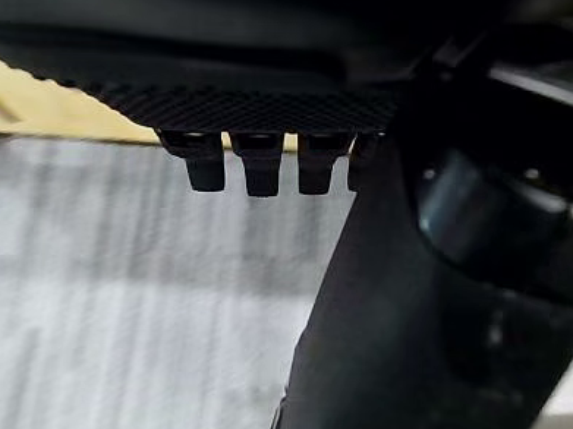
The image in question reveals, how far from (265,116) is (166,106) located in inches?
0.73

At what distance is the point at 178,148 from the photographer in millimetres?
139

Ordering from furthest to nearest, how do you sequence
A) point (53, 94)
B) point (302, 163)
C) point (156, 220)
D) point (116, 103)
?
point (156, 220) → point (53, 94) → point (302, 163) → point (116, 103)

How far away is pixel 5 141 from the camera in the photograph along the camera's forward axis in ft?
2.372

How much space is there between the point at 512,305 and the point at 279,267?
58.3 cm

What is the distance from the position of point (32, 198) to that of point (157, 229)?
203 millimetres

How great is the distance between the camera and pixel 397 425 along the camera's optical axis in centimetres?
5.9

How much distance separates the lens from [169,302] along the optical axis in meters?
0.620

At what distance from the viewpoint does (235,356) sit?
58.7cm

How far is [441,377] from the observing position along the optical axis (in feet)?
0.178

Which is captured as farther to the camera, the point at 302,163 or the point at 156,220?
the point at 156,220

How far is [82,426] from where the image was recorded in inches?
22.33

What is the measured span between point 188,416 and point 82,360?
0.167 m

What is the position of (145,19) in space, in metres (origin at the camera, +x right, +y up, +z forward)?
(-0.017, 0.023, 0.055)

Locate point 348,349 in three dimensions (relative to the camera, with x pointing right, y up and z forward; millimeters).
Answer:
(9, -19, 61)

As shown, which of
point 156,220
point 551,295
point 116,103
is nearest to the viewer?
point 551,295

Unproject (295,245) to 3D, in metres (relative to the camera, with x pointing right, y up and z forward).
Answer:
(0.014, -0.046, 0.638)

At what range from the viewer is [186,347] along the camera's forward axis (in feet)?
1.953

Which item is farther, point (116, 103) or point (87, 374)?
point (87, 374)

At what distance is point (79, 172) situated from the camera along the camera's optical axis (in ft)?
2.291

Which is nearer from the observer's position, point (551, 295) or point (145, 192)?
point (551, 295)

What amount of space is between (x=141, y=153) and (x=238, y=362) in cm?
35.6

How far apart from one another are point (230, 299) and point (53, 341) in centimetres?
25.3
